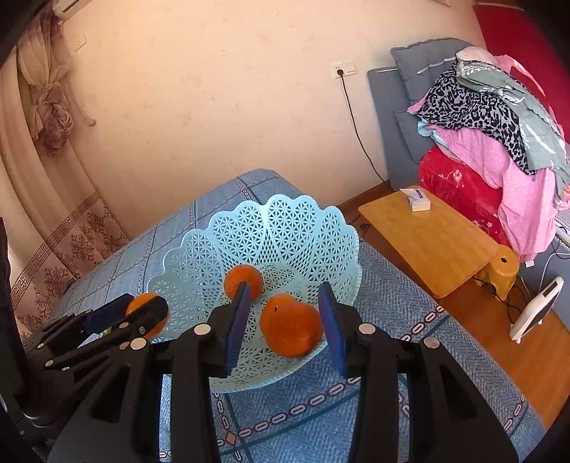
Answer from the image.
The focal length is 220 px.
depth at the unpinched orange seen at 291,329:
4.8in
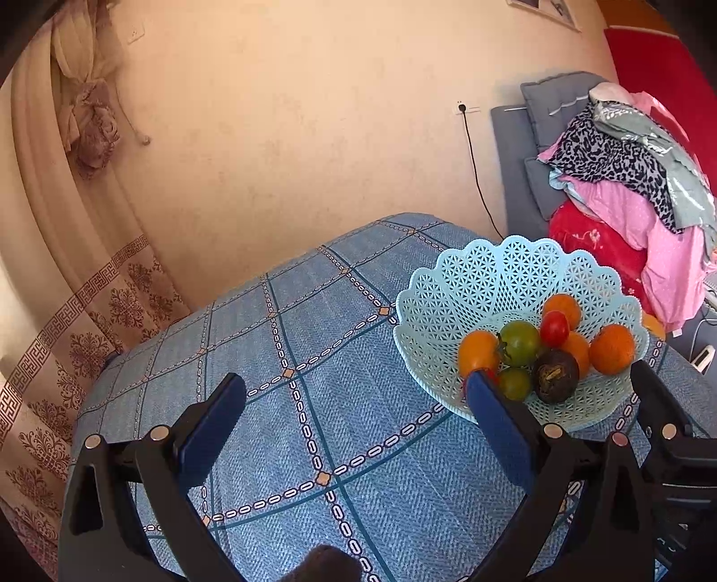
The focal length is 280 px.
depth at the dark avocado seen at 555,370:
5.7in
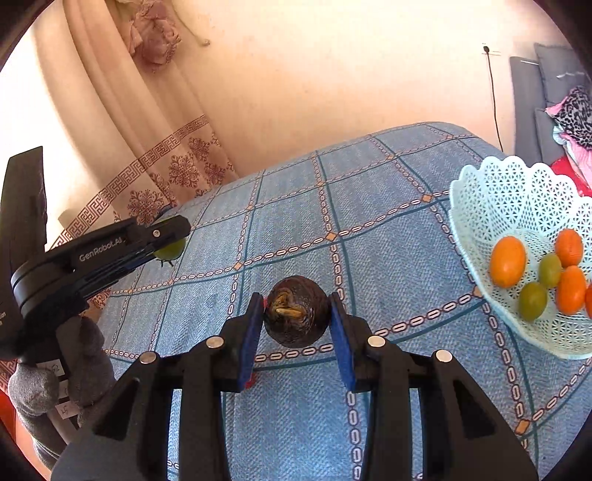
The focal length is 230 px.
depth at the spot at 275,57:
29.1in
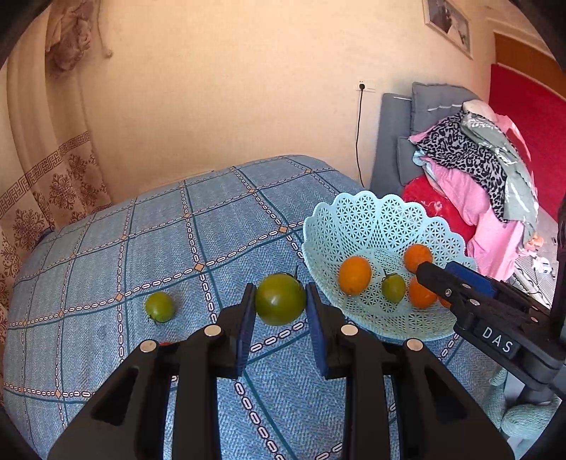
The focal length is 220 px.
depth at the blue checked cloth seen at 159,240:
12.0in
